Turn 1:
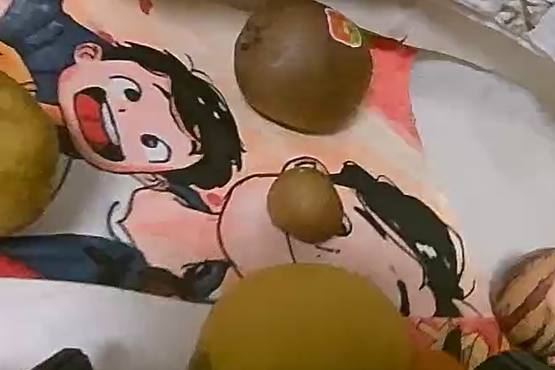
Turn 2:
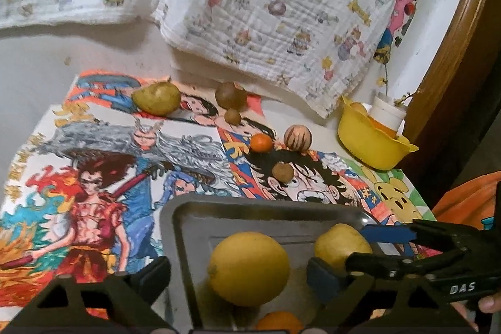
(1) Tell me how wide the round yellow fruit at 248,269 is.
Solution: 5.8 cm
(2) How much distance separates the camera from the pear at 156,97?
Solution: 33.7 cm
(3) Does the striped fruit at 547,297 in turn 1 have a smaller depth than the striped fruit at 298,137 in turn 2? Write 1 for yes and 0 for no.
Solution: 1
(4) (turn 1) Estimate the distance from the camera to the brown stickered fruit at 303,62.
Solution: 26.3 cm
